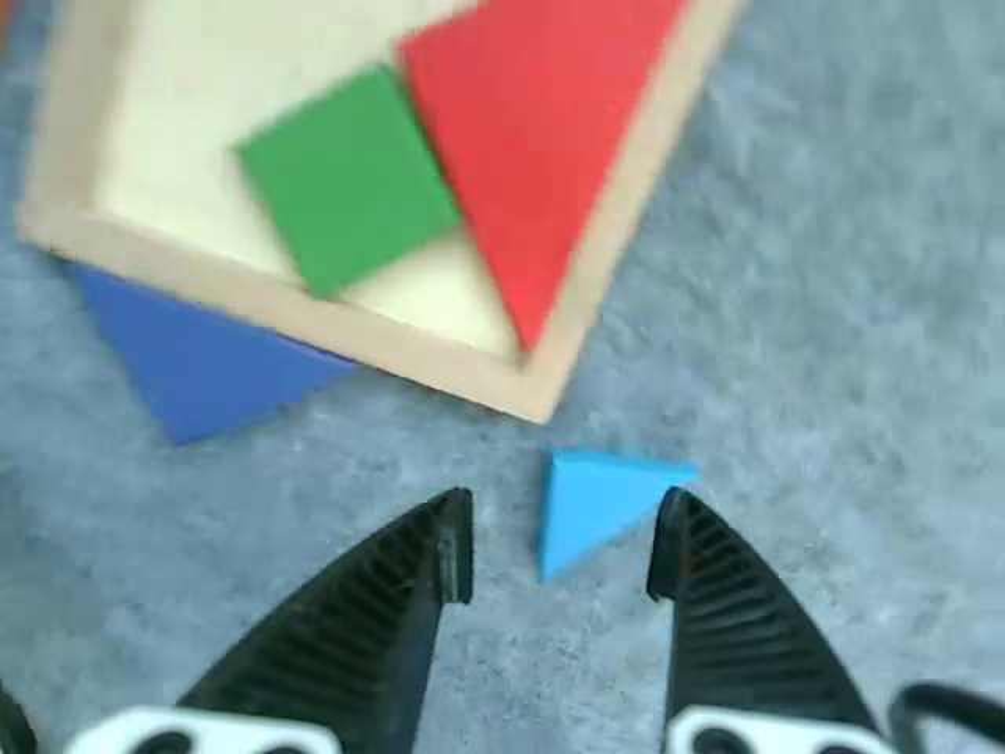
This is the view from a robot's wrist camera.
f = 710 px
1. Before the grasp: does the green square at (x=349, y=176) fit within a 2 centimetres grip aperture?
No.
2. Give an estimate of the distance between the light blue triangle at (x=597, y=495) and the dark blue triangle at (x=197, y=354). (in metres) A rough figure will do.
Approximately 0.10 metres.
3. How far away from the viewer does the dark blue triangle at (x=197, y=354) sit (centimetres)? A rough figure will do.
Approximately 16 centimetres.
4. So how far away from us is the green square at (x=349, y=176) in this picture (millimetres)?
Approximately 144 millimetres.
